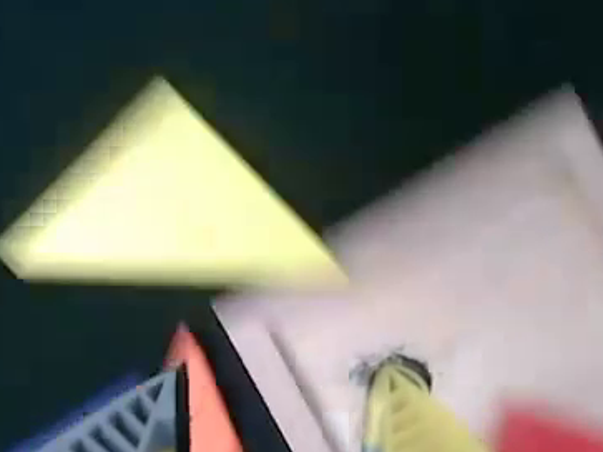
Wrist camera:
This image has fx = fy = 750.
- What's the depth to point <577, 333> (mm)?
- Point <577, 333> sits about 217 mm away.
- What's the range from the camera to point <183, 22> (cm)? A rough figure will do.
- 21 cm from the camera.
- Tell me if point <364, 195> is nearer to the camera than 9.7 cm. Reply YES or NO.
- NO.
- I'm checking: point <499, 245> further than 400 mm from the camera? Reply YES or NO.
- NO.
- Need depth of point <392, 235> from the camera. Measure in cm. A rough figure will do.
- About 21 cm.
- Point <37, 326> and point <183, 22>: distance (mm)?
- Estimated: 92 mm.
